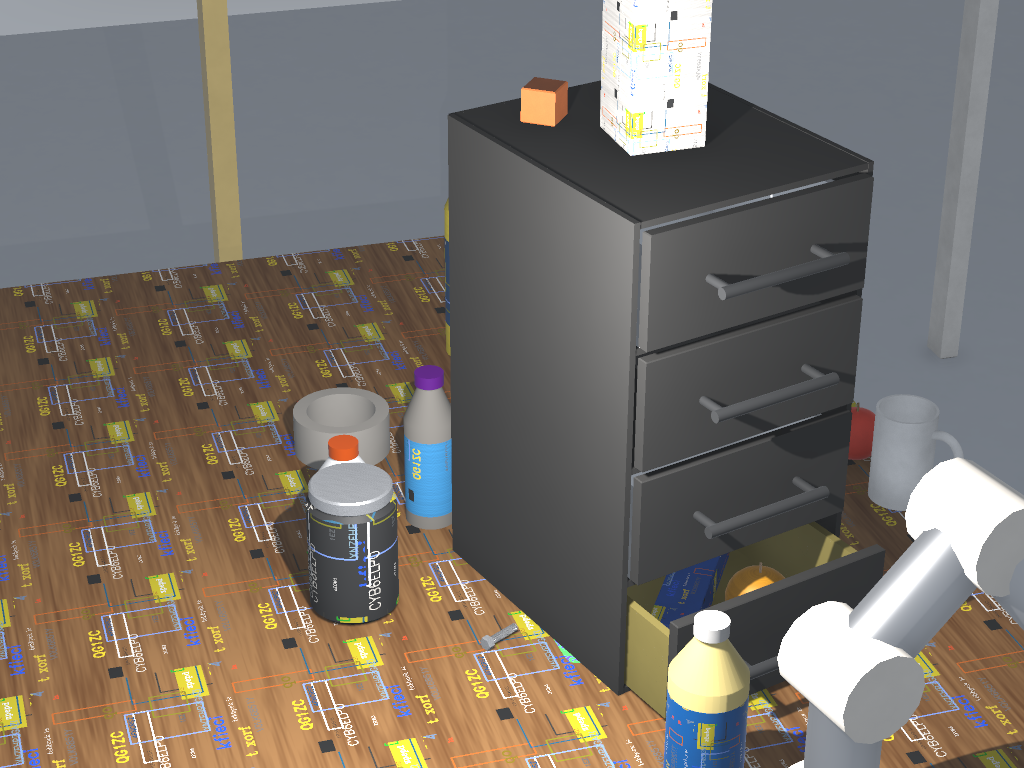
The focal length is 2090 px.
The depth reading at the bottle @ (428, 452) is 2.12 meters.
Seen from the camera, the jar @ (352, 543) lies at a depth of 1.96 meters.
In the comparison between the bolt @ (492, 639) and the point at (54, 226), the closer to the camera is the bolt @ (492, 639).
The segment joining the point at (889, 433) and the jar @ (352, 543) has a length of 0.59 meters.
